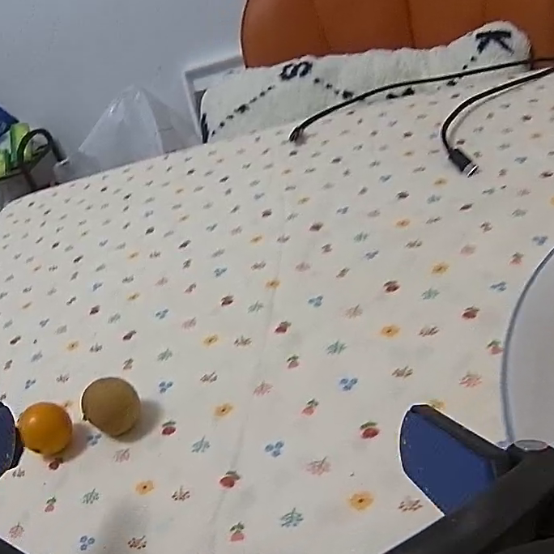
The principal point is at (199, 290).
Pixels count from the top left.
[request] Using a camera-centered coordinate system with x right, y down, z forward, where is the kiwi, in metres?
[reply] [-0.041, 0.062, 0.253]
